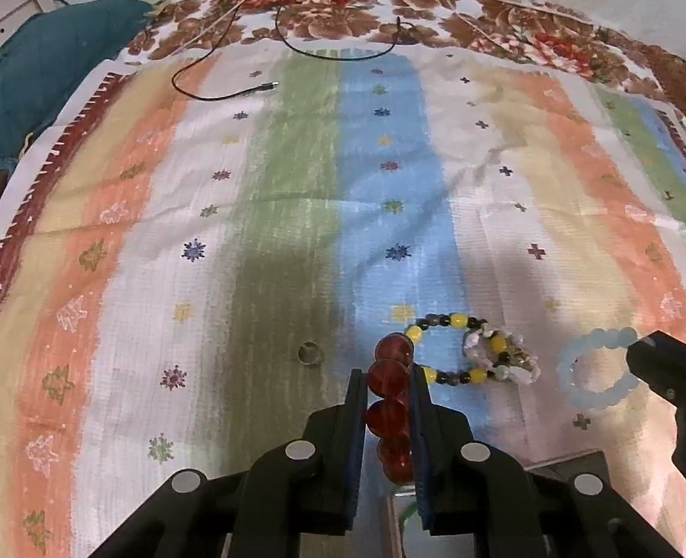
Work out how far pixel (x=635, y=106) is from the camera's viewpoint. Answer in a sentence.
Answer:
Along the camera's viewing axis, pixel (x=635, y=106) is 550 mm out.
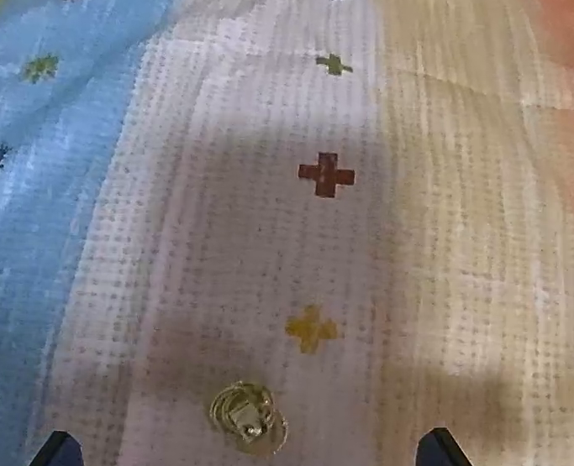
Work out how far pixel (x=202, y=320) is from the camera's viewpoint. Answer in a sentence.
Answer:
Along the camera's viewing axis, pixel (x=202, y=320) is 163 mm out.
